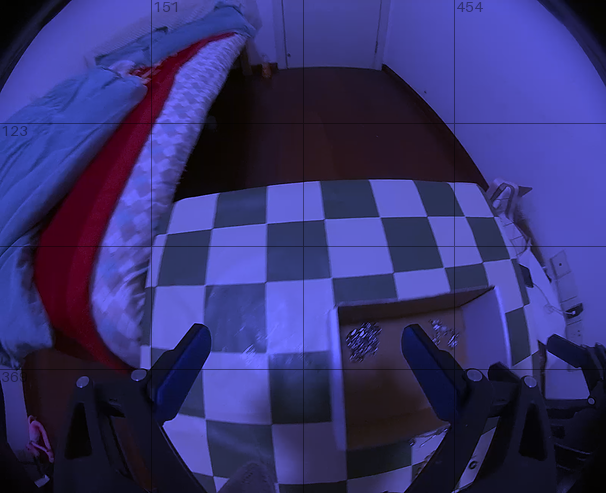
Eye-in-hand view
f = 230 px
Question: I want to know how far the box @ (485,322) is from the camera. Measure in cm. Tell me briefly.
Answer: Roughly 18.5cm.

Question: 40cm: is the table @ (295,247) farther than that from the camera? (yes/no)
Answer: no

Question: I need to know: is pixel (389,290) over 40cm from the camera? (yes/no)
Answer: no

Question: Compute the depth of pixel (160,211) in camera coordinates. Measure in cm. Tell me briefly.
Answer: 34.6cm.

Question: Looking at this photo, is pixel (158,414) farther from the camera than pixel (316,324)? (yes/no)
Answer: no

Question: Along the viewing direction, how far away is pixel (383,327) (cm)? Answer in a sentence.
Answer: Pixel (383,327) sits about 23.1cm away.

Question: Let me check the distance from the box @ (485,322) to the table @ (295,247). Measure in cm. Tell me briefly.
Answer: Just about 23.7cm.

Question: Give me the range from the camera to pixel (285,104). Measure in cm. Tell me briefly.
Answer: Roughly 119.1cm from the viewpoint.

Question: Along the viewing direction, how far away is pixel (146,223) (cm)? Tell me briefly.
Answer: Roughly 31.6cm from the viewpoint.

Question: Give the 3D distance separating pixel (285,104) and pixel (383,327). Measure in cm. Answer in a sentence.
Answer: The distance is about 140.1cm.

